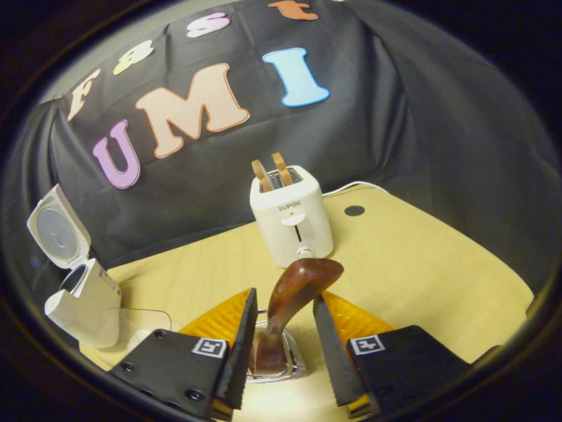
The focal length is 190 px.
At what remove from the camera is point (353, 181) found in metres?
0.64

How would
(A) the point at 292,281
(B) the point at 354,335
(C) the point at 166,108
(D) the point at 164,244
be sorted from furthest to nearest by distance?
1. (D) the point at 164,244
2. (C) the point at 166,108
3. (A) the point at 292,281
4. (B) the point at 354,335

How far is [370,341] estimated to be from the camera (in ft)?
0.20

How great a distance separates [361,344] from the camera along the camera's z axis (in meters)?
0.06

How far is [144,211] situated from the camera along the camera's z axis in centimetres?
63.8

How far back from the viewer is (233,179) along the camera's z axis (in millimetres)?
643

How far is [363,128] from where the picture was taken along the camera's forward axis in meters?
0.56

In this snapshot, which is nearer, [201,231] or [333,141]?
[333,141]

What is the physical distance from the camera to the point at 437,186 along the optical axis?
551 millimetres

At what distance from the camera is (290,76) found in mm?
494

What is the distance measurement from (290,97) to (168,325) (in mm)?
785

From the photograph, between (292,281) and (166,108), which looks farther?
(166,108)

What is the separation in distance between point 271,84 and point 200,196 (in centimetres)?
52.3

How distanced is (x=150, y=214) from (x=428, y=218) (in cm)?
93.6

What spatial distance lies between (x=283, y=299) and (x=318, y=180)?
57.1cm

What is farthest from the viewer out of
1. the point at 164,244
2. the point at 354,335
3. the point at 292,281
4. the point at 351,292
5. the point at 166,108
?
the point at 164,244

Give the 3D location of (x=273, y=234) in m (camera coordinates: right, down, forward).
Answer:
(-0.013, 0.043, 0.311)

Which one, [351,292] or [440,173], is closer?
[351,292]

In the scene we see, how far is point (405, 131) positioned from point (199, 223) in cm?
91.0

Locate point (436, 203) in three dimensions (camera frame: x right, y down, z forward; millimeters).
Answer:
(633, -39, 580)

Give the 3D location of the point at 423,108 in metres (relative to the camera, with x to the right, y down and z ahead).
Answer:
(0.544, -0.457, 0.462)

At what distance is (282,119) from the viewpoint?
0.57m

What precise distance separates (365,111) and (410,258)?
0.57m
